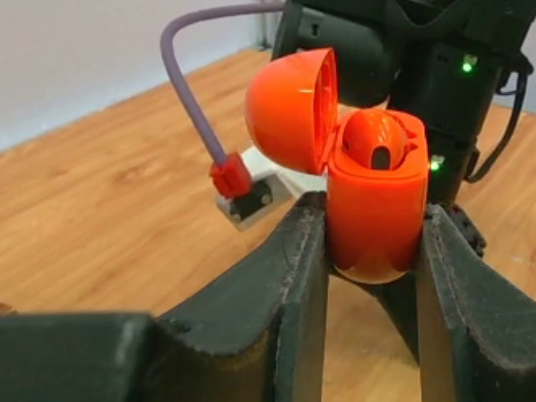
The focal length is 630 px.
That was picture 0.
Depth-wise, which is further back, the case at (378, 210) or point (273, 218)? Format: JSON {"estimate": "point (273, 218)"}
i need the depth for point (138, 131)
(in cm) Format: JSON {"estimate_cm": 74.5}
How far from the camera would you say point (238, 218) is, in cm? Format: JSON {"estimate_cm": 36.2}
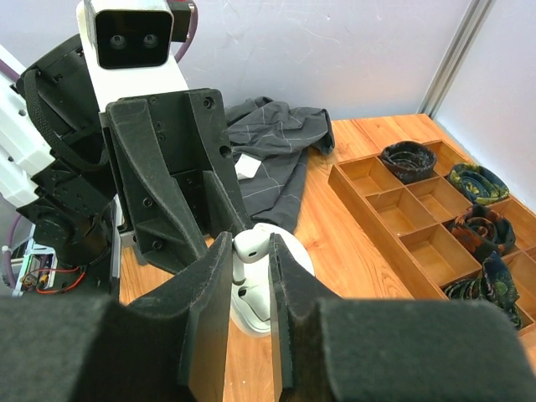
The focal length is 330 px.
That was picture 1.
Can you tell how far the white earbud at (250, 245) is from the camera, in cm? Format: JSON {"estimate_cm": 14.1}
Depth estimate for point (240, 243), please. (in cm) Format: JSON {"estimate_cm": 14.2}
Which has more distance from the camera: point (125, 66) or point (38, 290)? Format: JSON {"estimate": "point (38, 290)"}
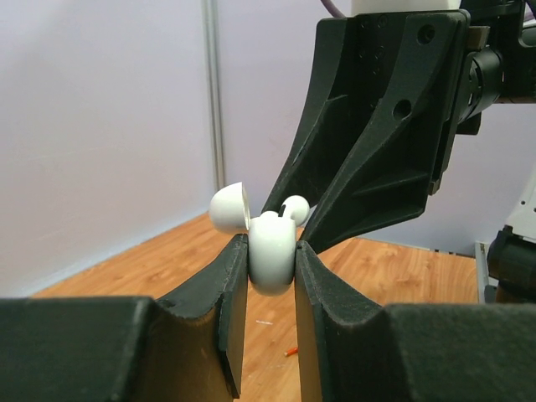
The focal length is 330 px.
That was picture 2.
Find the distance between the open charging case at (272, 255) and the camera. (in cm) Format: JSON {"estimate_cm": 12.8}
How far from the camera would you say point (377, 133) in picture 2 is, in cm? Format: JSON {"estimate_cm": 15.1}
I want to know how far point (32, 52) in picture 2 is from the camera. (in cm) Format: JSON {"estimate_cm": 55.9}
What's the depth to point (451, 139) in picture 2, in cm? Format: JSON {"estimate_cm": 17.8}
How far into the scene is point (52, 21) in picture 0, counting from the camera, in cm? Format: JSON {"estimate_cm": 75.0}
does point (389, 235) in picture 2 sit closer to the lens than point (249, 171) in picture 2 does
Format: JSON {"estimate": true}
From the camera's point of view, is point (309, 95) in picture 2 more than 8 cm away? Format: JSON {"estimate": true}
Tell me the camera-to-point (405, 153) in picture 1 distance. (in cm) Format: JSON {"estimate_cm": 59.7}
